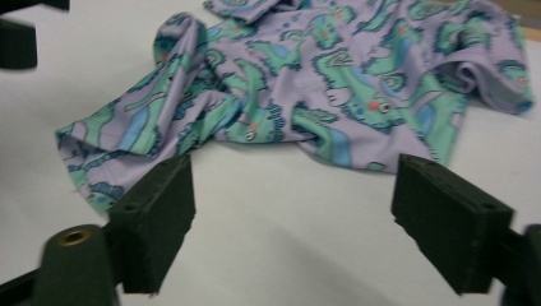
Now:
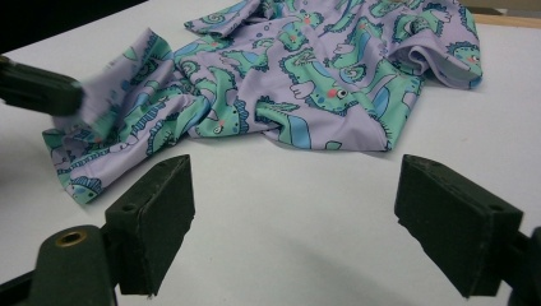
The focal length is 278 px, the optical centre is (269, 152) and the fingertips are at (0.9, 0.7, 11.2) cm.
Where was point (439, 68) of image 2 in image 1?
[487, 88]
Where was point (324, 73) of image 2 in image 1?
[364, 80]
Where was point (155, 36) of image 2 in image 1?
[187, 17]
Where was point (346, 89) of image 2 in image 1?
[390, 104]
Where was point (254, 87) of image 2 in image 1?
[288, 89]
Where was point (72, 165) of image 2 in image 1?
[87, 163]
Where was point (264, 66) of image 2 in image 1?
[297, 65]
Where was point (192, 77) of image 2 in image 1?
[217, 69]
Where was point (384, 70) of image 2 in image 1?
[429, 85]
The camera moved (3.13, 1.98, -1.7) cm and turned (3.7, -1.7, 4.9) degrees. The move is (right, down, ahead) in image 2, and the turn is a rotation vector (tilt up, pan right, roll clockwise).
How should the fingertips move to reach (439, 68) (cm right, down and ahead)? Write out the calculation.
In image 1: (487, 88)
Lens distortion: small
Corrected for the turn = (487, 88) rotated by (-3.7, 1.7, -4.9) degrees = (492, 87)
Disparity in x = 492 − 439 = 53 px
Pixels from centre = 492 − 269 = 223 px
Depth = (focal length × move right − pixels from centre × move ahead) ÷ disparity = (278 × 3.13 − 223 × (-1.7)) ÷ 53 = (870.14 − (-379.1)) ÷ 53 = 1249.24 ÷ 53 = 23.6 cm
Right of the camera = (x − centre x) × depth ÷ focal length = (439 − 269) × 23.6 ÷ 278 = 14.4 cm
Down from the camera = (y − centre y) × depth ÷ focal length = (68 − 152) × 23.6 ÷ 278 = -7.1 cm
Offset = (right, down, depth) − fingertips = (14.4, -7.1, 23.6) − (0.9, 0.7, 11.2) = (13.5, -7.8, 12.4) cm
If I closed now, would that point be between the fingertips? no
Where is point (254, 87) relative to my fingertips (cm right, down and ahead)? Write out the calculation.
In image 1: (288, 89)
Lens distortion: small
Corrected for the turn = (288, 89) rotated by (-3.7, 1.7, -4.9) degrees = (291, 106)
Disparity in x = 291 − 254 = 37 px
Pixels from centre = 291 − 269 = 22 px
Depth = (focal length × move right − pixels from centre × move ahead) ÷ disparity = (278 × 3.13 − 22 × (-1.7)) ÷ 37 = (870.14 − (-37.4)) ÷ 37 = 907.54 ÷ 37 = 24.5 cm
Right of the camera = (x − centre x) × depth ÷ focal length = (254 − 269) × 24.5 ÷ 278 = -1.3 cm
Down from the camera = (y − centre y) × depth ÷ focal length = (87 − 152) × 24.5 ÷ 278 = -5.7 cm
Offset = (right, down, depth) − fingertips = (-1.3, -5.7, 24.5) − (0.9, 0.7, 11.2) = (-2.2, -6.4, 13.3) cm
If I closed now, would that point be between the fingertips? no
